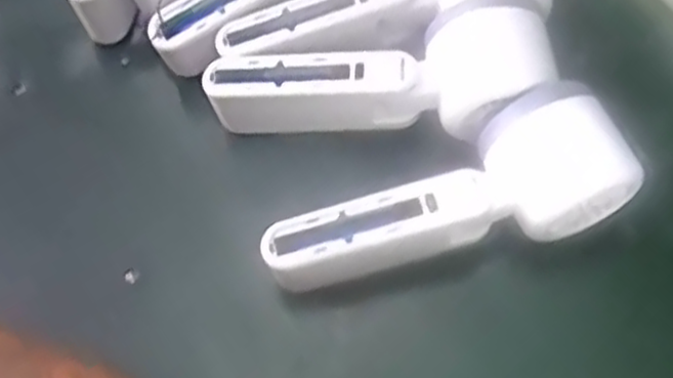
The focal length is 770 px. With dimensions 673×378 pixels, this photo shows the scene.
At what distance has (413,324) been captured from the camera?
355 mm

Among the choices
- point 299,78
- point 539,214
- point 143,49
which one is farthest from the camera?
point 143,49

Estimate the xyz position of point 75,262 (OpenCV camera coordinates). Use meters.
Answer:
(-0.154, 0.044, 0.456)

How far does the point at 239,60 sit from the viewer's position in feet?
1.23

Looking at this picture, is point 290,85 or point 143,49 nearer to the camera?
point 290,85

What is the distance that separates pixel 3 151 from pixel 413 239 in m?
0.23

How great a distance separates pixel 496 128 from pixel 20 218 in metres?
0.27

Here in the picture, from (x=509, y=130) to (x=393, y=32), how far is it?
0.09 m

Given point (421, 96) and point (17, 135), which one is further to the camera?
point (17, 135)

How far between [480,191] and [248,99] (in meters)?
0.12

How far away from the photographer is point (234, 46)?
1.234ft

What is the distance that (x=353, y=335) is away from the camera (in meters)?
0.35

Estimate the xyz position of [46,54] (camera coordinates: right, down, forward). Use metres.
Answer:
(-0.156, -0.072, 0.414)

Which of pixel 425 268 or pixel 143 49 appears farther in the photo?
pixel 143 49

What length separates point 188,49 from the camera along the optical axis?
38.3 centimetres

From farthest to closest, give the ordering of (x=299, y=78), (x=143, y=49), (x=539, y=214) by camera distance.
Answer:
(x=143, y=49) > (x=299, y=78) > (x=539, y=214)

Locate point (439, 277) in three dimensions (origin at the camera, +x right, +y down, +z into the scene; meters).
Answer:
(0.048, 0.041, 0.357)

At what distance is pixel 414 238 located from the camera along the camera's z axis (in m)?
0.34

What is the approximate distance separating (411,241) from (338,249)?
3.2 centimetres

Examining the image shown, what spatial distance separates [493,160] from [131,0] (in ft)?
0.66

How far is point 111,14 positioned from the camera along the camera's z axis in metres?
0.40

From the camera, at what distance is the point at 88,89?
0.42 meters

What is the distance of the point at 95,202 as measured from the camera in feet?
1.47
